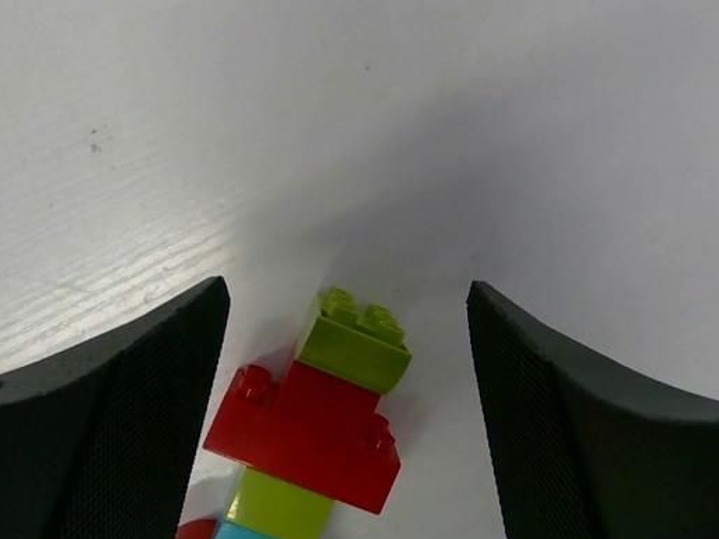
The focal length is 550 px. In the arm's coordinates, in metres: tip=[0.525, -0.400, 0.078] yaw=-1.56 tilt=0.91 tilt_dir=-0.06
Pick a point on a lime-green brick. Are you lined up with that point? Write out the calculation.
Lime-green brick: at (358, 346)
Going straight down, the gripper lands at: (337, 276)
Gap right in the image ≈ 0.006 m
Gap up in the image ≈ -0.019 m
Image right, in the arm's axes = (cos(yaw), sin(yaw)) = (cos(-1.56), sin(-1.56)) = (0.011, -1.000)
Image up, in the arm's axes = (-sin(yaw), cos(yaw)) = (1.000, 0.011)
Move = gap right · image right + gap up · image up = 0.006 · (0.011, -1.000) + (-0.019) · (1.000, 0.011) = (-0.019, -0.006) m
Goal = tip + move = (0.525, -0.400) + (-0.019, -0.006) = (0.506, -0.406) m
Length of the move = √((-0.019)² + (-0.006)²) = 0.01992 m
Lined up (within 0.02 m)? 0.01992 < 0.02, so yes
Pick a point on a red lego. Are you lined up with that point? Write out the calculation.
Red lego: at (348, 468)
Going straight down, the gripper lands at: (337, 276)
Gap right in the image ≈ 0.004 m
Gap up in the image ≈ -0.062 m
Image right, in the arm's axes = (cos(yaw), sin(yaw)) = (cos(-1.56), sin(-1.56)) = (0.011, -1.000)
Image up, in the arm's axes = (-sin(yaw), cos(yaw)) = (1.000, 0.011)
Move = gap right · image right + gap up · image up = 0.004 · (0.011, -1.000) + (-0.062) · (1.000, 0.011) = (-0.062, -0.005) m
Goal = tip + move = (0.525, -0.400) + (-0.062, -0.005) = (0.463, -0.405) m
Length of the move = √((-0.062)² + (-0.005)²) = 0.062 m
Lined up (within 0.02 m)? 0.062 ≥ 0.02, so no
